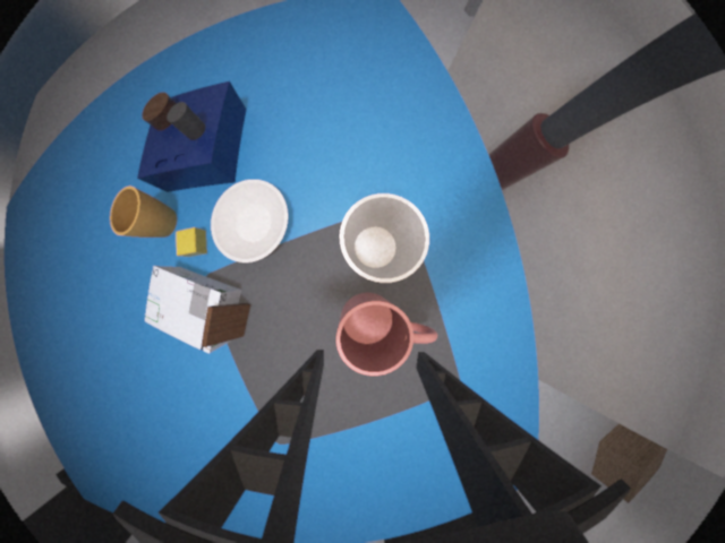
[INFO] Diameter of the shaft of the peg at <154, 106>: 4.5 cm
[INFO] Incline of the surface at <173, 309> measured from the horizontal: 0 deg
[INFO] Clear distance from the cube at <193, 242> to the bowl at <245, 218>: 2.4 cm
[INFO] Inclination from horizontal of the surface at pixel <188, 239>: 2 deg
